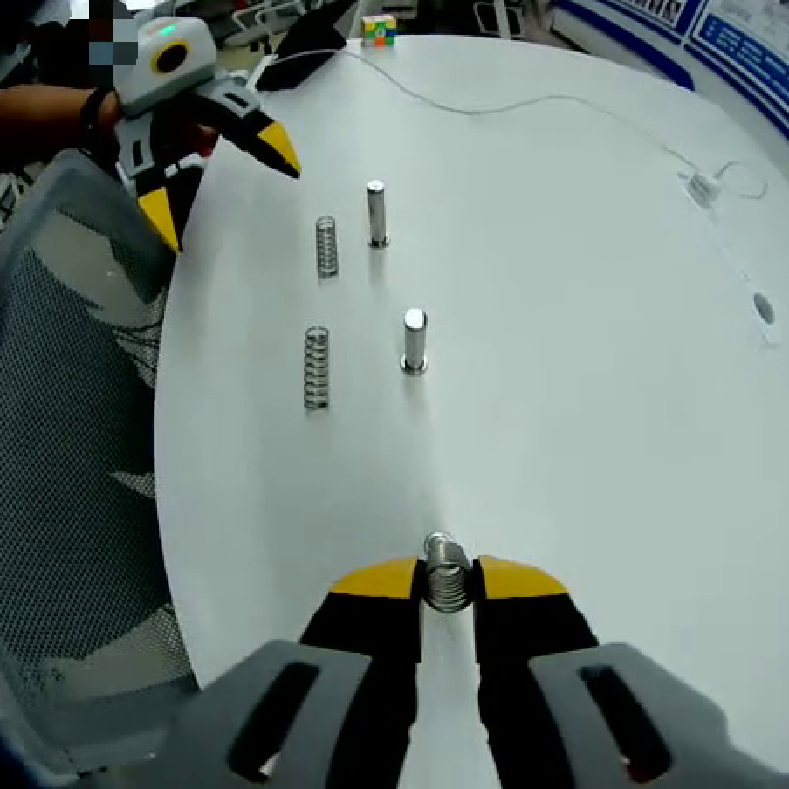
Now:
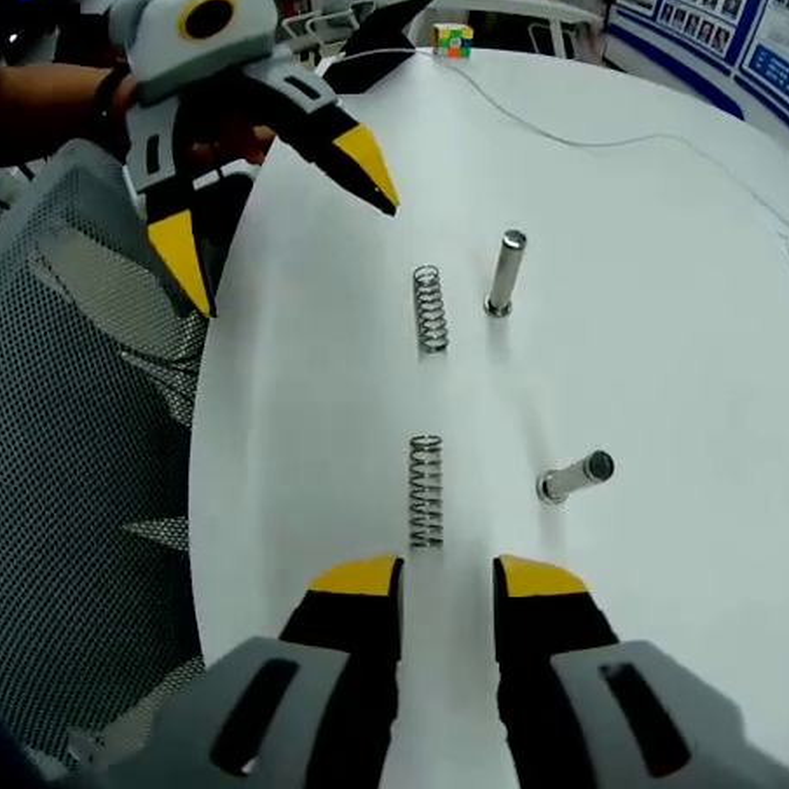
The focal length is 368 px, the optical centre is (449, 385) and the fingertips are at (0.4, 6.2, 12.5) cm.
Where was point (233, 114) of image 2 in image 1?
[189, 121]
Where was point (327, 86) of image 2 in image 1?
[255, 95]
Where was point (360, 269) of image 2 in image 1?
[282, 225]
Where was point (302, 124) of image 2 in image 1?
[237, 125]
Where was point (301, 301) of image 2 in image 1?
[241, 252]
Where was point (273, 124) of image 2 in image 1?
[216, 126]
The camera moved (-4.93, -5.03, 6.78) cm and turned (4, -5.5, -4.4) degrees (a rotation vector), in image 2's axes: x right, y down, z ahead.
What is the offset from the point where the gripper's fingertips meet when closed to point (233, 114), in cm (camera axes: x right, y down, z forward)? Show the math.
Match in image 1: (189, 121)
Lens distortion: too large to triangulate
Estimated depth ≈ 13.2 cm
Right of the camera ≈ -11.7 cm
Down from the camera ≈ -14.7 cm
From the fingertips = (right, down, depth) - fingertips = (-11.7, -14.7, 13.2) - (0.4, 6.2, 12.5) = (-12.1, -20.9, 0.7) cm
If I closed now, would that point be between the fingertips? no
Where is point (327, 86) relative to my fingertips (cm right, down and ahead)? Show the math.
Match in image 1: (255, 95)
Lens distortion: too large to triangulate
Estimated depth ≈ 13.1 cm
Right of the camera ≈ -6.1 cm
Down from the camera ≈ -14.9 cm
From the fingertips = (right, down, depth) - fingertips = (-6.1, -14.9, 13.1) - (0.4, 6.2, 12.5) = (-6.5, -21.1, 0.6) cm
If I closed now, would that point be between the fingertips? no
